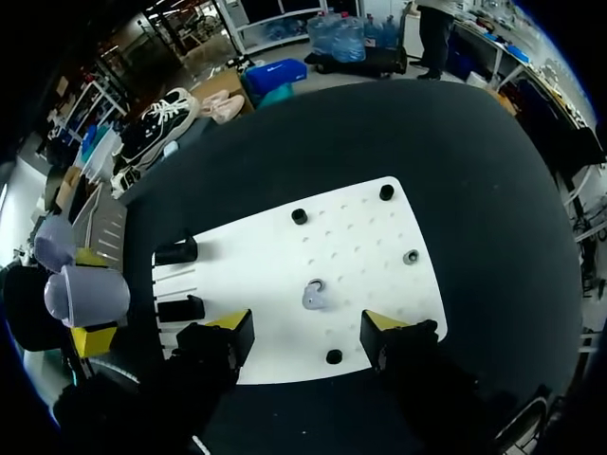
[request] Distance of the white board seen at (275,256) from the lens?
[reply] 6.8in or so.
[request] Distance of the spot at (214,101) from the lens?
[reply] Approximately 23.8in.
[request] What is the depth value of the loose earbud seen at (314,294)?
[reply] Around 5.1in.
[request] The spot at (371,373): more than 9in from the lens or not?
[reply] No.
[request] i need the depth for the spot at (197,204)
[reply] About 8.5in from the camera.
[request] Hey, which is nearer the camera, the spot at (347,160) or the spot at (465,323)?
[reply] The spot at (465,323) is closest.
